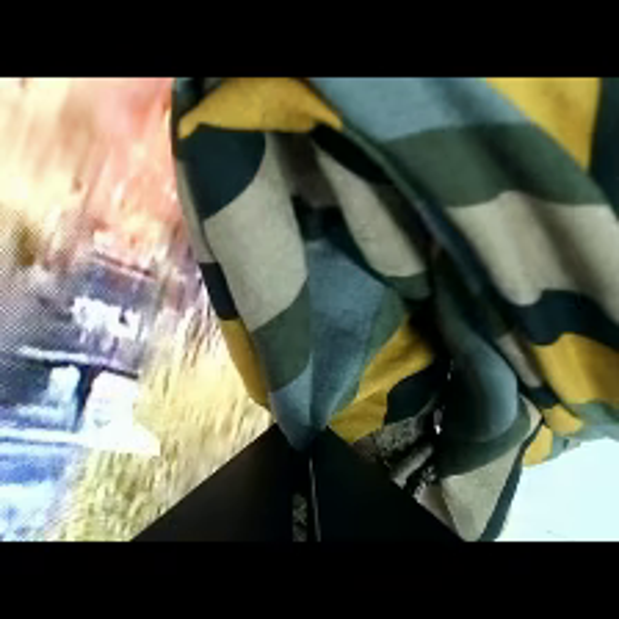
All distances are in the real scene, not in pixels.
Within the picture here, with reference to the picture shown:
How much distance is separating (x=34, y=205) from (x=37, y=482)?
0.191 feet

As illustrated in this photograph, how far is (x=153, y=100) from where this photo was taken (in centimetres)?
14.1

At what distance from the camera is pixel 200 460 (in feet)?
0.573

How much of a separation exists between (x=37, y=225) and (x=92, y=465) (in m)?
0.056

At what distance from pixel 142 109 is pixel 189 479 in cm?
9.3

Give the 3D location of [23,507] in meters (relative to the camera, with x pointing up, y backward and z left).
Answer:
(-0.039, -0.140, 0.056)

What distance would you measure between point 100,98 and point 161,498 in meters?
0.097

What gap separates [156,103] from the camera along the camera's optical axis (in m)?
0.142

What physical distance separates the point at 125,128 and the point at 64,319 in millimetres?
42

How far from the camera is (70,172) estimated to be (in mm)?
132

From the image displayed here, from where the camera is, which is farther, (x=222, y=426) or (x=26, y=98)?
(x=222, y=426)

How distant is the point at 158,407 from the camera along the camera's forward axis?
0.161 meters

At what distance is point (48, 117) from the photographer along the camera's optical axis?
0.126 metres

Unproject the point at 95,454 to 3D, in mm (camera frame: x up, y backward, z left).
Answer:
(-30, -150, 44)

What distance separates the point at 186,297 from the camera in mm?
160

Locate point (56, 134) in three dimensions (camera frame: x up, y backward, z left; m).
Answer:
(0.036, -0.128, 0.045)

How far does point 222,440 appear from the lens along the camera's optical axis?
0.179 metres

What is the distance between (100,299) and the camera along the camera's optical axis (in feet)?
0.469
